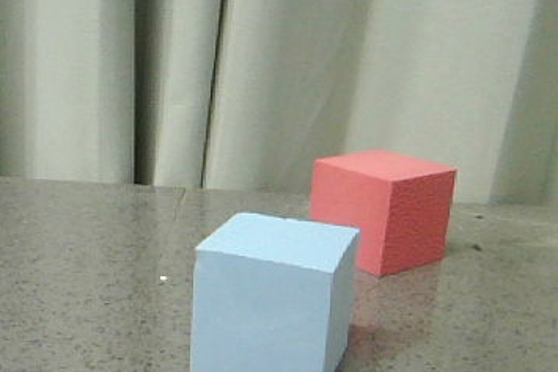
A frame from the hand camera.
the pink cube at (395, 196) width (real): 83 millimetres
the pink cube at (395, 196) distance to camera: 450 millimetres
